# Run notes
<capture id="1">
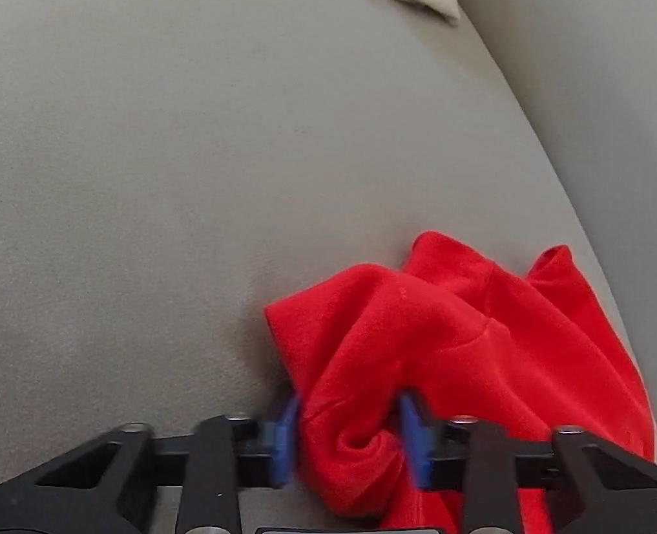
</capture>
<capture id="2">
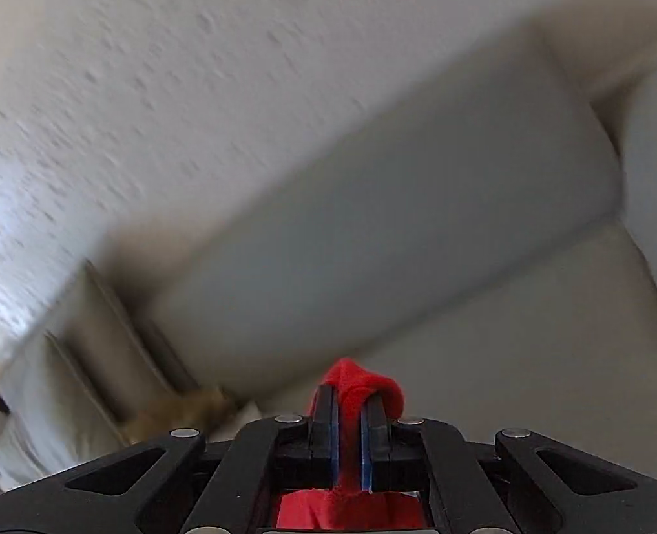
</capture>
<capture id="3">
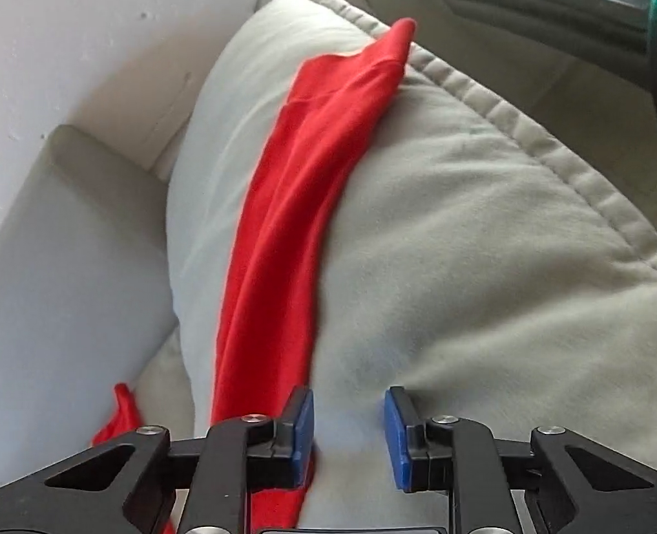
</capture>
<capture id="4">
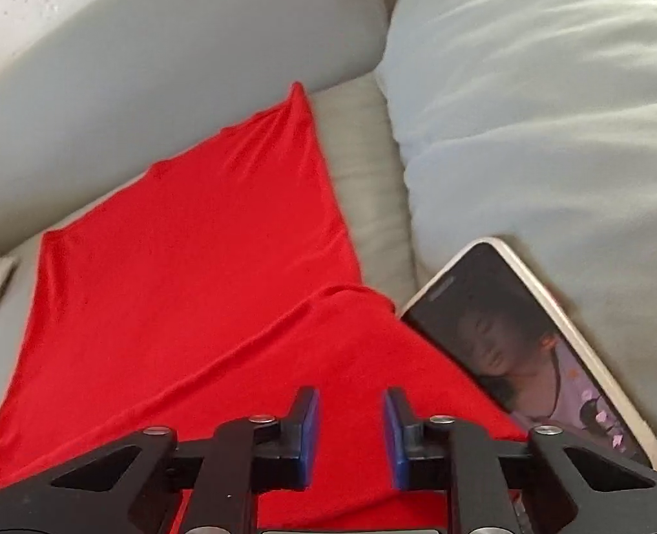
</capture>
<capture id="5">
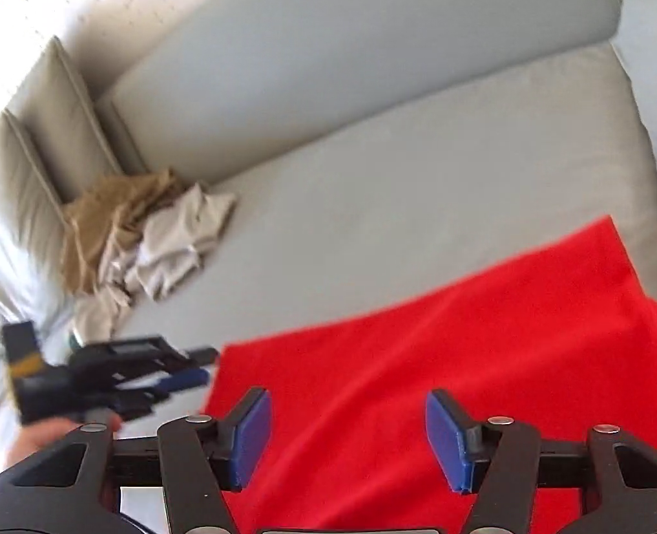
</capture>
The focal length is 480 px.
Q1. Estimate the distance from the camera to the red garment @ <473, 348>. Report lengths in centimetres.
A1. 33.3 centimeters.

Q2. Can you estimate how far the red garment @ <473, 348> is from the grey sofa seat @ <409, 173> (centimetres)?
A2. 24.8 centimeters.

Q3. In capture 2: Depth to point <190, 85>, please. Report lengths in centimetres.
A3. 72.3 centimeters.

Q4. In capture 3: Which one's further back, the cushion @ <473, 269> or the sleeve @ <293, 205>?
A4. The sleeve.

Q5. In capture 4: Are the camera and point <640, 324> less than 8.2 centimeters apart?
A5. Nope.

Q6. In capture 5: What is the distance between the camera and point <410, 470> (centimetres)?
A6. 29.0 centimeters.

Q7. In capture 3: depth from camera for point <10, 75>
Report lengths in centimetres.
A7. 48.3 centimeters.

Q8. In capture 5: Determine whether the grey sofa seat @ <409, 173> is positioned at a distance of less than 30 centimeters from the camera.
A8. Nope.

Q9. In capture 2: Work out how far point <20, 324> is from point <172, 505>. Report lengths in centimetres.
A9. 152.7 centimeters.

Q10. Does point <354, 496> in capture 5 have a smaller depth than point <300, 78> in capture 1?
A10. Nope.

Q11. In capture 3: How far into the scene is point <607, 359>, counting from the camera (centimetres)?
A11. 12.0 centimeters.

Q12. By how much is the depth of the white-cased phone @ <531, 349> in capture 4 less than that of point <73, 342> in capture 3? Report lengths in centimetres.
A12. 33.4 centimeters.

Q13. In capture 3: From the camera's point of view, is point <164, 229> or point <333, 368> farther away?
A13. Point <164, 229>.

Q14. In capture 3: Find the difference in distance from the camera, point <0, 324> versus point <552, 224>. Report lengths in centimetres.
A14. 37.7 centimeters.

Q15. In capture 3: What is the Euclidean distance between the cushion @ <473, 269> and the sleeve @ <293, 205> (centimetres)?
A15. 8.9 centimeters.

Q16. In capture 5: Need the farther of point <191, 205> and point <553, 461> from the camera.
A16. Point <191, 205>.

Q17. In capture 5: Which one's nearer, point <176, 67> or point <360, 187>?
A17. Point <360, 187>.

